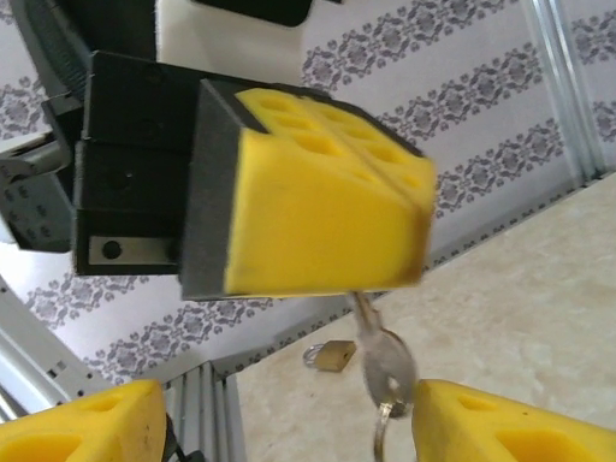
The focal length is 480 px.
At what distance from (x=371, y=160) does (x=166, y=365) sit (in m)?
0.743

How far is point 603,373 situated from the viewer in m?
0.436

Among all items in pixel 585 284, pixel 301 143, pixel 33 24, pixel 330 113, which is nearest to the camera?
pixel 301 143

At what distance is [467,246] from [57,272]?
66.9 centimetres

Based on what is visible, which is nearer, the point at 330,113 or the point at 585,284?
the point at 330,113

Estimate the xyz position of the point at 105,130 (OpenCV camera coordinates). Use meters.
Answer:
(-0.056, -0.028, 0.127)

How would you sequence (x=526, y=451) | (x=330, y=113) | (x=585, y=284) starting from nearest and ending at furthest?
(x=526, y=451)
(x=330, y=113)
(x=585, y=284)

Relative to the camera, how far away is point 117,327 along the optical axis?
731 mm

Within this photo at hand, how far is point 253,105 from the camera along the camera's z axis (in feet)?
0.364

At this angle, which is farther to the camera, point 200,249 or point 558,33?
point 558,33

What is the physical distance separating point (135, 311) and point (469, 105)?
0.629 meters

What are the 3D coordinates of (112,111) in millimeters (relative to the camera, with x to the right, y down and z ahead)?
(-54, -33, 127)

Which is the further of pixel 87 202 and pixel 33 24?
pixel 33 24

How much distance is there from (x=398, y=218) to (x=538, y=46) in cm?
82.9

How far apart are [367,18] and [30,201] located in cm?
60.8

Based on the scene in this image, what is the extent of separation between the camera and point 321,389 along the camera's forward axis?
0.585 metres

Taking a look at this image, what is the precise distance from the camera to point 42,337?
40.8 centimetres

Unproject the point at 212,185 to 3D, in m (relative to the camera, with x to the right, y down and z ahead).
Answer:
(-0.022, -0.010, 0.108)

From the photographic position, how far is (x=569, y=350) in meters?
0.475

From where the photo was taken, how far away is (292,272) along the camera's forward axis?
0.302 feet

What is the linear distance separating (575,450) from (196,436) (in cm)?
61.5

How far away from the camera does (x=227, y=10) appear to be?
0.141 meters

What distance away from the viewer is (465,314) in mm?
601
